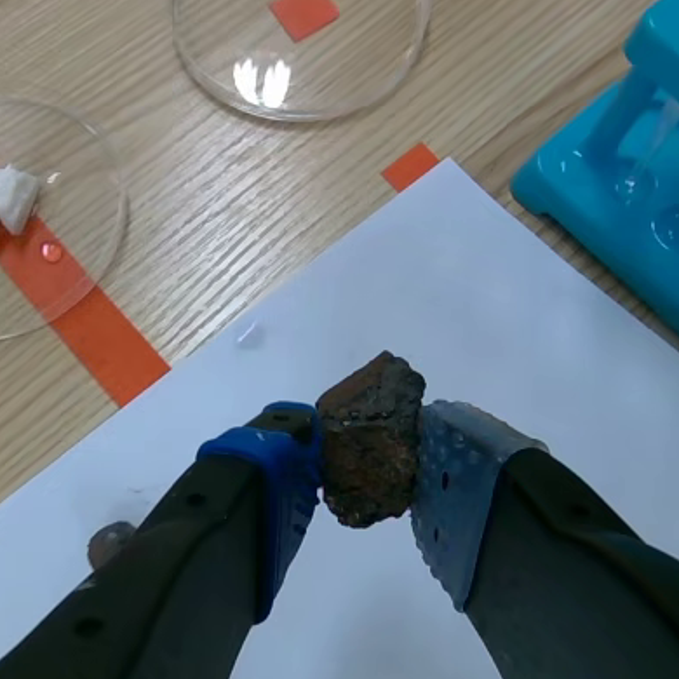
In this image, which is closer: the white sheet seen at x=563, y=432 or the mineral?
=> the mineral
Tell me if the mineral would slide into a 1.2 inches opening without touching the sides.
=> yes
